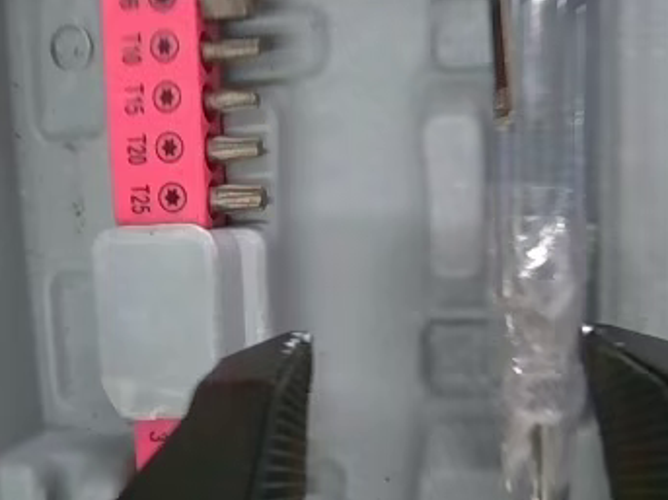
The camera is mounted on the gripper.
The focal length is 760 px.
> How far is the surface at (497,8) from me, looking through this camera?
11.4 cm
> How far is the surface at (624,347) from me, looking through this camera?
8.4 cm
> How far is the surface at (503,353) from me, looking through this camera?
11.9 cm
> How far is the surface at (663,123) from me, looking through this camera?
10.5 cm
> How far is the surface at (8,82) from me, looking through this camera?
13.9 cm
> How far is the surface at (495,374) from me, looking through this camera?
12.0 cm
